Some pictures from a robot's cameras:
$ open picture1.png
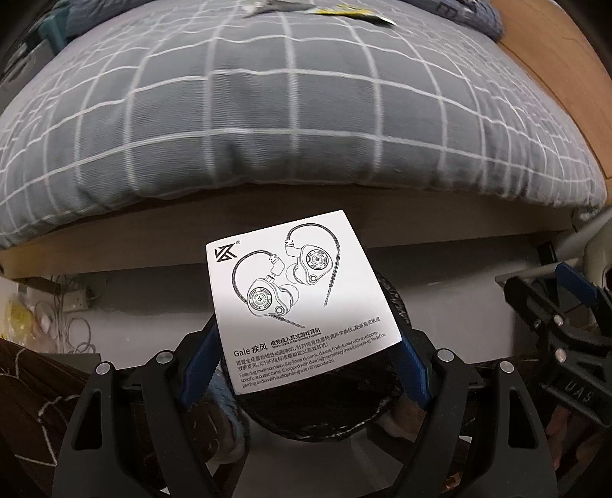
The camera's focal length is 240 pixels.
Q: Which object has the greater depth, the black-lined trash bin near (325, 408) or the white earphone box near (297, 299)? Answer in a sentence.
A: The farther one is the black-lined trash bin.
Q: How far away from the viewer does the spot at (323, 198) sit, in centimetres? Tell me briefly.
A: Maybe 20.1 cm.
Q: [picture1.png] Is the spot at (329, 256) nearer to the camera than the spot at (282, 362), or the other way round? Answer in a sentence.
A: The spot at (282, 362) is closer to the camera.
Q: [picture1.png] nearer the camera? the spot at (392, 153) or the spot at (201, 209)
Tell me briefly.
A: Closer: the spot at (392, 153)
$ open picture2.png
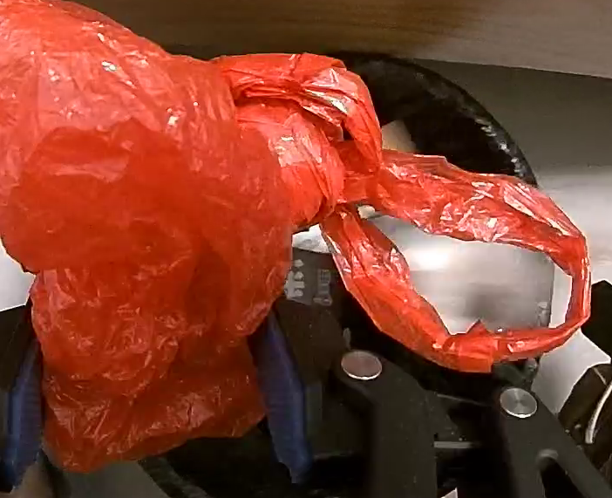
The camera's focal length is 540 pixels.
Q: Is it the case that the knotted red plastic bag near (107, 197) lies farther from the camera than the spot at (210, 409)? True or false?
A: False.
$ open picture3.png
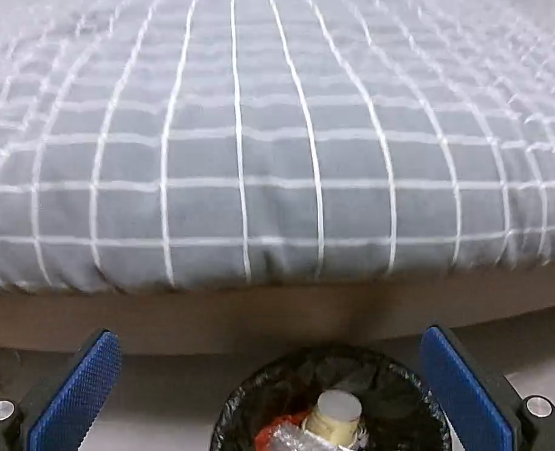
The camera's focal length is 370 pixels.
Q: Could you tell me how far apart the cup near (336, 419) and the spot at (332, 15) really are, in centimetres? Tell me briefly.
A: Just about 51.7 cm.
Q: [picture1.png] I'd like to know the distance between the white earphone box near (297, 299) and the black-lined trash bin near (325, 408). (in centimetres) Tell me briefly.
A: approx 31.5 cm
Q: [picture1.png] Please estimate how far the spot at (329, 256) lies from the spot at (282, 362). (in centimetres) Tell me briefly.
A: Just about 4.8 cm.
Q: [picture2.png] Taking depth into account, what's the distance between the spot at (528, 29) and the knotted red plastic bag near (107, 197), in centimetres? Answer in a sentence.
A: My estimate is 25.7 cm.
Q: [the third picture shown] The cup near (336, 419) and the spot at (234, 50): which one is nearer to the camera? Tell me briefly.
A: The spot at (234, 50).
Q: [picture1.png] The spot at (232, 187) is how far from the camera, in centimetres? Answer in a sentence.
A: The depth is 17.2 cm.
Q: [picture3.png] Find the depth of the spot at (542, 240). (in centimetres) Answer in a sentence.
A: It's 25.3 cm away.
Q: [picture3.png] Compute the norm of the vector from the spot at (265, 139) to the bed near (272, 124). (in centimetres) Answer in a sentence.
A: They're about 1.5 cm apart.
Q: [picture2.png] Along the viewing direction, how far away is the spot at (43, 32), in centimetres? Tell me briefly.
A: Approximately 6.7 cm.
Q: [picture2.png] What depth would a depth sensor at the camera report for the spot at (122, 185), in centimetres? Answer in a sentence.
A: I'd estimate 7.2 cm.
